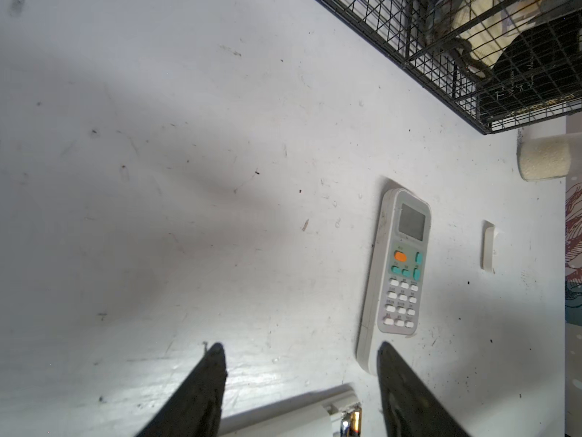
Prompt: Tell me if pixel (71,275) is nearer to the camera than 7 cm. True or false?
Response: false

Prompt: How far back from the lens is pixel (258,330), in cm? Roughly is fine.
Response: 15

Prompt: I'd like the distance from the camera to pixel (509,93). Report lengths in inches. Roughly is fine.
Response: 11

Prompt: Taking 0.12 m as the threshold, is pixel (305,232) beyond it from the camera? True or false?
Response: true

